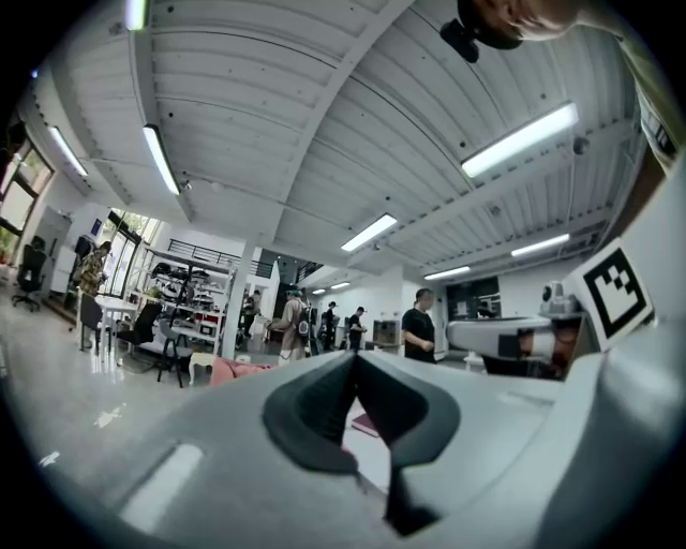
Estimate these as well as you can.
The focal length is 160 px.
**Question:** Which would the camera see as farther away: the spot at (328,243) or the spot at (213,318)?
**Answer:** The spot at (328,243).

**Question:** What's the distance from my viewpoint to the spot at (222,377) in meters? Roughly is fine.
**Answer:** About 0.6 metres.

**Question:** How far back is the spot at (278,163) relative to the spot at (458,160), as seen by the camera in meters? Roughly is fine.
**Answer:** About 0.3 metres.

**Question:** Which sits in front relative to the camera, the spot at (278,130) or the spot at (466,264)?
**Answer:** The spot at (278,130).

